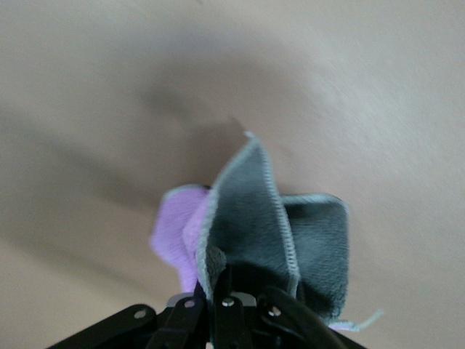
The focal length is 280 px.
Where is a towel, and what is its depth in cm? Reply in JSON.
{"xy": [283, 241], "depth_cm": 17.6}
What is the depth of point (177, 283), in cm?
22.9
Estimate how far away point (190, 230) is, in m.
0.162
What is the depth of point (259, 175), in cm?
18.5
